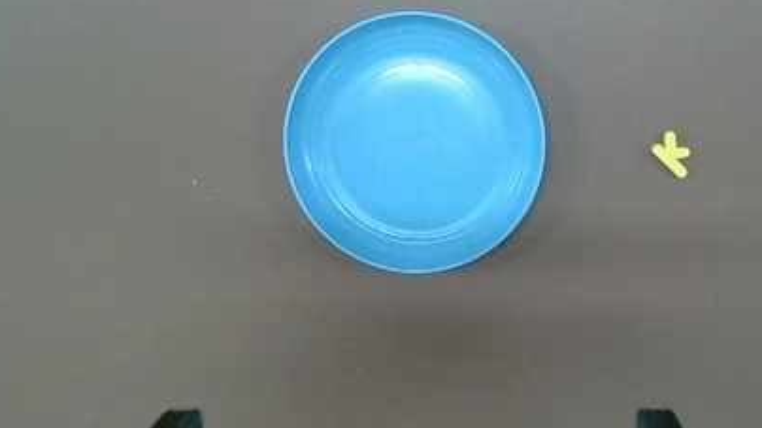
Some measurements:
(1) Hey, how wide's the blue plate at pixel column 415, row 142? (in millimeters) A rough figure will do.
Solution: Approximately 197 millimetres
